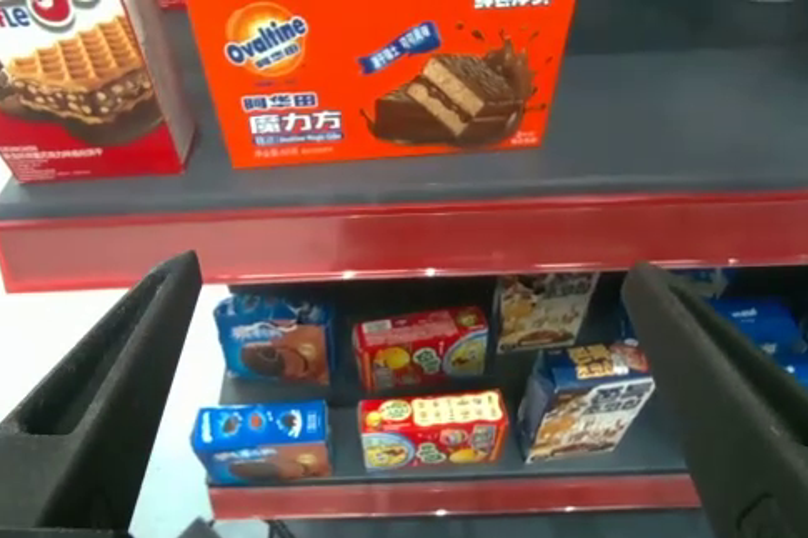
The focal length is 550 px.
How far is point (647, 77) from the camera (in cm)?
35.8
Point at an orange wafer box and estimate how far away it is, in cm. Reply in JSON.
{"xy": [385, 75], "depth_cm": 26.7}
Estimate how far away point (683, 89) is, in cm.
34.8
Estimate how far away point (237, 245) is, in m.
0.298
